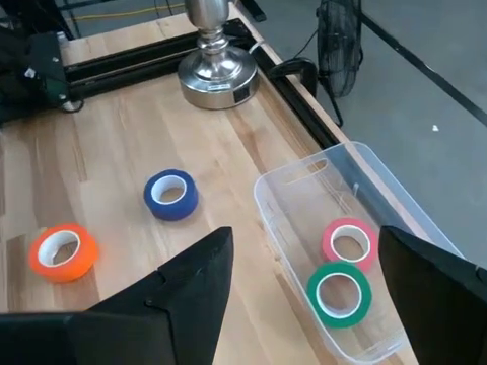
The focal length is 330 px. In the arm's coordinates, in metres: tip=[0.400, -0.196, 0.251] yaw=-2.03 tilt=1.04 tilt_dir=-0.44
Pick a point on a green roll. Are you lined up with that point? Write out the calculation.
Green roll: at (336, 318)
Going straight down, the gripper lands: below the image
Gap right in the image ≈ 0.036 m
Gap up in the image ≈ 0.039 m
Image right, in the arm's axes = (cos(yaw), sin(yaw)) = (cos(-2.03), sin(-2.03)) = (-0.443, -0.896)
Image up, in the arm's axes = (-sin(yaw), cos(yaw)) = (0.896, -0.443)
Move = gap right × image right + gap up × image up = 0.036 × (-0.443, -0.896) + 0.039 × (0.896, -0.443) = (0.019, -0.050) m
Goal = tip + move = (0.400, -0.196) + (0.019, -0.050) = (0.419, -0.246) m
Length of the move = √(0.019² + (-0.050)²) = 0.053 m
Lined up (within 0.02 m)? 0.053 ≥ 0.02, so no
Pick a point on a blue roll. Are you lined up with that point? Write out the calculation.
Blue roll: at (176, 209)
Going straight down, the gripper lands: below the image
Gap right in the image ≈ -0.141 m
Gap up in the image ≈ 0.166 m
Image right, in the arm's axes = (cos(yaw), sin(yaw)) = (cos(-2.03), sin(-2.03)) = (-0.443, -0.896)
Image up, in the arm's axes = (-sin(yaw), cos(yaw)) = (0.896, -0.443)
Move = gap right × image right + gap up × image up = -0.141 × (-0.443, -0.896) + 0.166 × (0.896, -0.443) = (0.211, 0.053) m
Goal = tip + move = (0.400, -0.196) + (0.211, 0.053) = (0.611, -0.143) m
Length of the move = √(0.211² + 0.053²) = 0.218 m
Lined up (within 0.02 m)? 0.218 ≥ 0.02, so no
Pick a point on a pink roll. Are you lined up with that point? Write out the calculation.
Pink roll: at (345, 227)
Going straight down, the gripper lands: below the image
Gap right in the image ≈ 0.055 m
Gap up in the image ≈ 0.137 m
Image right, in the arm's axes = (cos(yaw), sin(yaw)) = (cos(-2.03), sin(-2.03)) = (-0.443, -0.896)
Image up, in the arm's axes = (-sin(yaw), cos(yaw)) = (0.896, -0.443)
Move = gap right × image right + gap up × image up = 0.055 × (-0.443, -0.896) + 0.137 × (0.896, -0.443) = (0.098, -0.110) m
Goal = tip + move = (0.400, -0.196) + (0.098, -0.110) = (0.498, -0.306) m
Length of the move = √(0.098² + (-0.110)²) = 0.147 m
Lined up (within 0.02 m)? 0.147 ≥ 0.02, so no
